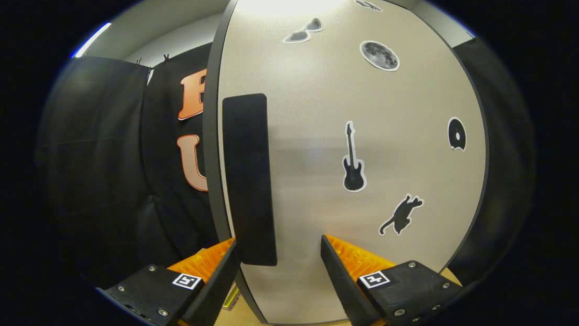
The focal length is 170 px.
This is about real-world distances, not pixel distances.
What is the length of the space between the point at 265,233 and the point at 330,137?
0.317 feet

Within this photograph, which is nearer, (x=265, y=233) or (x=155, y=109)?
(x=265, y=233)

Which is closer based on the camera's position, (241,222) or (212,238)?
(241,222)

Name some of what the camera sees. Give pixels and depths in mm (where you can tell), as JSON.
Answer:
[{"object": "black cloth wall", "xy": [98, 171]}, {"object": "guitar", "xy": [350, 159], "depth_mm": 134}, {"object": "pale ceiling", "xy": [177, 9]}, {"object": "dark upright handle", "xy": [250, 179], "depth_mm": 105}, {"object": "bright strip light", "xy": [92, 39]}, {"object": "moon", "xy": [379, 55], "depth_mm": 123}]

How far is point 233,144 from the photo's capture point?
102 mm

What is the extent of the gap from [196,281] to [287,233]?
0.096 metres

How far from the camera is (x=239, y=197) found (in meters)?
0.107

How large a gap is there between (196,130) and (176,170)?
24.9 cm

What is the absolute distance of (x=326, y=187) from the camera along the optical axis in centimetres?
13.7

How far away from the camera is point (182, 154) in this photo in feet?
2.280

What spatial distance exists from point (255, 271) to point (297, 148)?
151mm

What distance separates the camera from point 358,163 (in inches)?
5.29

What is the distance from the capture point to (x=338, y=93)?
12.9cm

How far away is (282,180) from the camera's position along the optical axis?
0.138 m

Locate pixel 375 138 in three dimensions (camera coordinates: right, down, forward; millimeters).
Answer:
(73, -24, 132)

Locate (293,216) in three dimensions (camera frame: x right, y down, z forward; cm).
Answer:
(0.3, 5.2, 14.1)

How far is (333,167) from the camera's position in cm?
13.6

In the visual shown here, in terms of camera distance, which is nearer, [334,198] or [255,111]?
[255,111]
